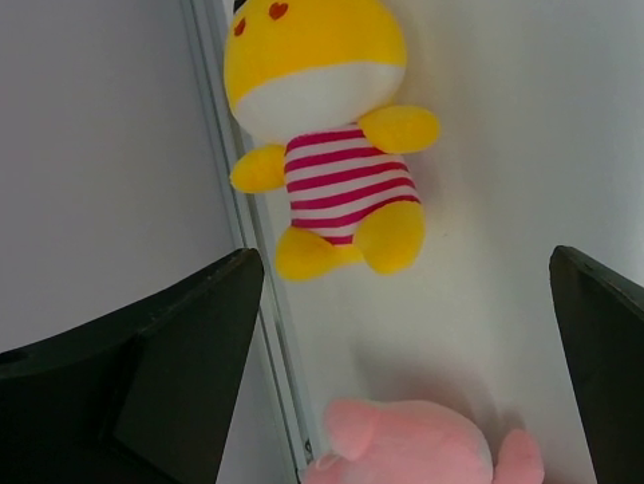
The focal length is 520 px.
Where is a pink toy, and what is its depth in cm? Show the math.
Position in the image: (407, 457)
Endpoints: (324, 457), (540, 457)
Size in pixels = 540 - 324 = 216 px
True size ≈ 13.1 cm
Depth = focal length * true size / size in pixels = 520 * 13.1 / 216 = 31.5 cm
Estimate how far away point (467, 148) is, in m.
0.331
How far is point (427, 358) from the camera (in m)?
0.357
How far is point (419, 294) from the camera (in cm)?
35.5
